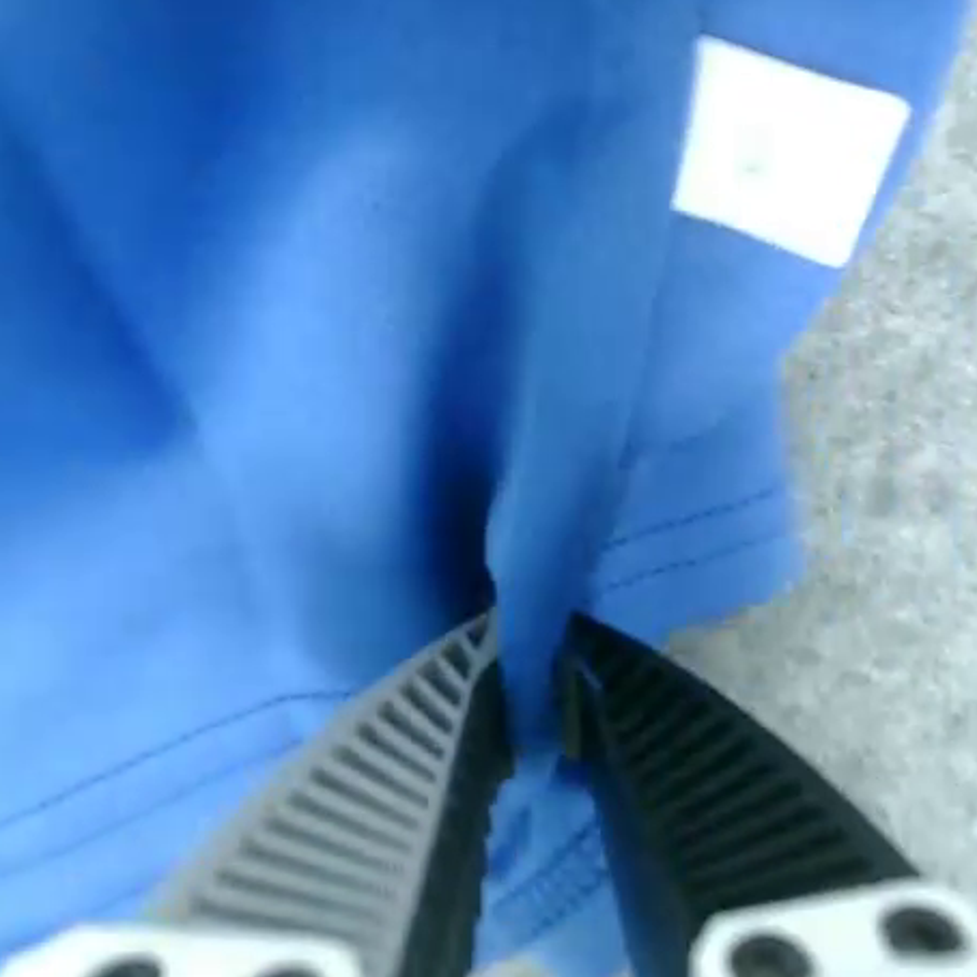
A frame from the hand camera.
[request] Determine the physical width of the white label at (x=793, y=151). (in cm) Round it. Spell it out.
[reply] Three centimetres.
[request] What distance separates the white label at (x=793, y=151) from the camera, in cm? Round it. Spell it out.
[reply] Fifteen centimetres.
